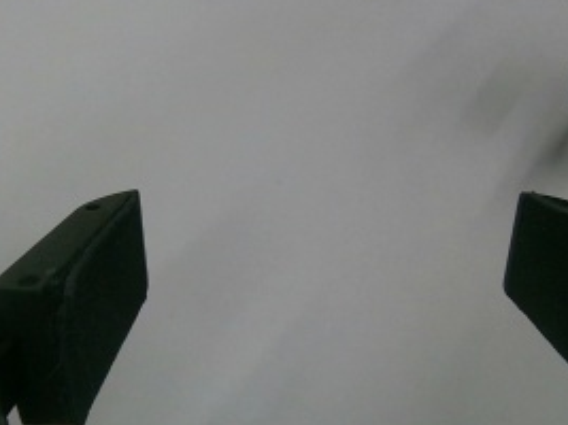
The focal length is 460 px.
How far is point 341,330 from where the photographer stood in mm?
224

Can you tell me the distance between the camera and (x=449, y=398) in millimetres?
216

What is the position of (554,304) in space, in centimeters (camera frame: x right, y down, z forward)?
(5.1, 1.7, 8.7)

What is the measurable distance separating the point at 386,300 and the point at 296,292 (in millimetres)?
47

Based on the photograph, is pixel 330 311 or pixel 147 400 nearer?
pixel 147 400

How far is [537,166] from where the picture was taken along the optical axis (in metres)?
0.315

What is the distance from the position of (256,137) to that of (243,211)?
2.20 inches

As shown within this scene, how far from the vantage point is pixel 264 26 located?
34.6 centimetres

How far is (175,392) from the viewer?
195 millimetres

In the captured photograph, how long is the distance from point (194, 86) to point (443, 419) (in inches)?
9.30

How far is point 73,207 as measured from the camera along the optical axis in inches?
9.20

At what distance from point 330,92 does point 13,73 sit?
200mm

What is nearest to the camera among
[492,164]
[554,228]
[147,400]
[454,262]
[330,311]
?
[554,228]

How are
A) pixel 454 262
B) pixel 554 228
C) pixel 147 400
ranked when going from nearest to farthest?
pixel 554 228
pixel 147 400
pixel 454 262

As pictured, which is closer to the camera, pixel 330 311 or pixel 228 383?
pixel 228 383

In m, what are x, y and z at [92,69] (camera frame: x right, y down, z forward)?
(-0.121, -0.091, 0.288)

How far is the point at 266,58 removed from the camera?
32.6cm

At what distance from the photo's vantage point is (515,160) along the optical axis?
0.315 metres

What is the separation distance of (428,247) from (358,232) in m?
0.041

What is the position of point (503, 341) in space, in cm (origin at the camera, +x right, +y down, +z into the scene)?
(11.2, 6.6, 23.7)

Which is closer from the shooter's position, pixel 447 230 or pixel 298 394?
pixel 298 394

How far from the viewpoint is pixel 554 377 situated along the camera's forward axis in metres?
0.232

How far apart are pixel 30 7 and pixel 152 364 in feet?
0.849
